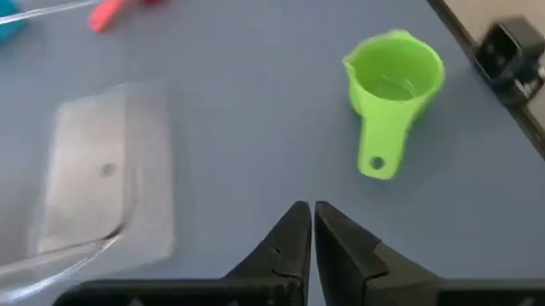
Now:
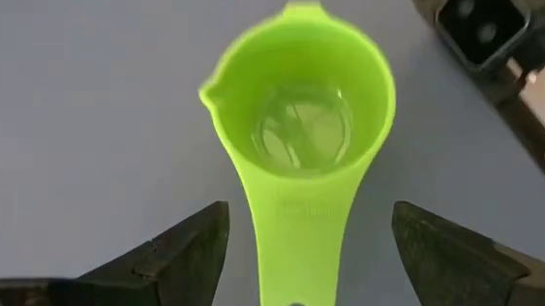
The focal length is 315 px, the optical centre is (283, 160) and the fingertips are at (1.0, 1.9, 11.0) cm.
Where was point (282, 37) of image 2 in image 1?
[386, 45]
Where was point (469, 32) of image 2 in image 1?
[491, 59]
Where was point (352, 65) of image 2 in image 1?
[419, 63]
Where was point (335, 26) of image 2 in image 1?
[415, 41]
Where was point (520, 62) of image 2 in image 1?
[520, 79]
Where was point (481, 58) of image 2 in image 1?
[496, 74]
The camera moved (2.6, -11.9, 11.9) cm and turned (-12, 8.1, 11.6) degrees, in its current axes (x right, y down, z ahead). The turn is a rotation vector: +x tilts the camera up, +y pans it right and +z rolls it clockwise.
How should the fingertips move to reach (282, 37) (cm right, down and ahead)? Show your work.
In image 1: (386, 45)
Lens distortion: small
Without the rotation = (386, 45) rotated by (12, -8.1, -11.6) degrees = (314, -48)
Disparity in y = -48 - 37 = -85 px
Pixels from centre = -48 - 160 = -208 px
Depth = (focal length × move down - pixels from centre × move ahead) / disparity = (315 × (-11.9) - (-208) × 11.9) / (-85) = (-3748.5 - (-2475.2)) / (-85) = -1273.3 / (-85) = 15.0 cm
Right of the camera = (x - centre x) × depth / focal length = (282 - 283) × 15.0 / 315 = 0.0 cm
Down from the camera = (y - centre y) × depth / focal length = (37 - 160) × 15.0 / 315 = -5.9 cm
From the fingertips = (right, down, depth) - fingertips = (0.0, -5.9, 15.0) - (1.0, 1.9, 11.0) = (-1.0, -7.8, 4.0) cm
Between the fingers? no
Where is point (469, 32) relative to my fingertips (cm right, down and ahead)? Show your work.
In image 1: (491, 59)
Lens distortion: small
Without the rotation = (491, 59) rotated by (12, -8.1, -11.6) degrees = (419, -47)
Disparity in y = -47 - 32 = -79 px
Pixels from centre = -47 - 160 = -207 px
Depth = (focal length × move down - pixels from centre × move ahead) / disparity = (315 × (-11.9) - (-207) × 11.9) / (-79) = (-3748.5 - (-2463.3)) / (-79) = -1285.2 / (-79) = 16.3 cm
Right of the camera ≈ 9.8 cm
Down from the camera ≈ -6.7 cm
From the fingertips = (right, down, depth) - fingertips = (9.8, -6.7, 16.3) - (1.0, 1.9, 11.0) = (8.8, -8.6, 5.3) cm
Between the fingers? no
